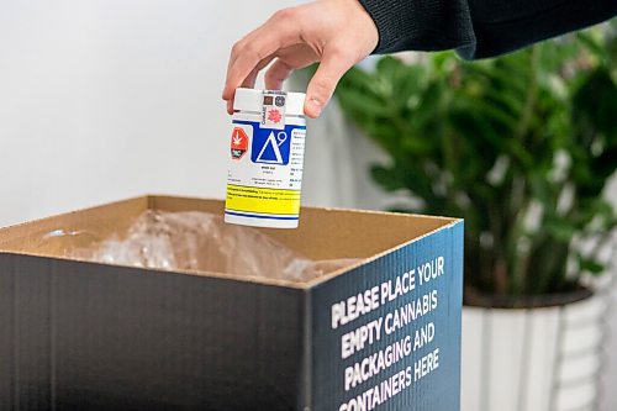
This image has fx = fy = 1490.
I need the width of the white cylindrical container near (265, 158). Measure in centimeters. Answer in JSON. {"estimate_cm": 4.7}
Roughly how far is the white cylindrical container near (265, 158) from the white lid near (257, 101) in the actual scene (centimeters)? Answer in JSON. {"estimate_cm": 3.7}
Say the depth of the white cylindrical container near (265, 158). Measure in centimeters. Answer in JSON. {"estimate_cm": 96.7}
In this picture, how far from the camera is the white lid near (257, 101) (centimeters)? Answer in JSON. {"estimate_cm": 96.5}
